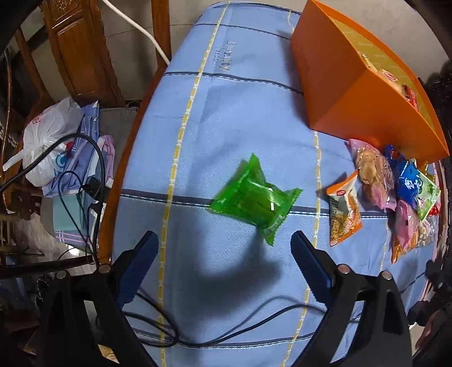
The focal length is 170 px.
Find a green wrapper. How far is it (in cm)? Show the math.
Location: (254, 201)
Endpoints: (230, 181), (287, 214)
Size in pixels = sqrt((287 - 230)^2 + (214 - 181)^2) = 66 px
True size ≈ 5.7 cm
Distance = focal length * true size / size in pixels = 170 * 5.7 / 66 = 14.7 cm
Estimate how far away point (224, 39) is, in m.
0.217
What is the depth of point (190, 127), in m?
0.180
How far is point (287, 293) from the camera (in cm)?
15.3
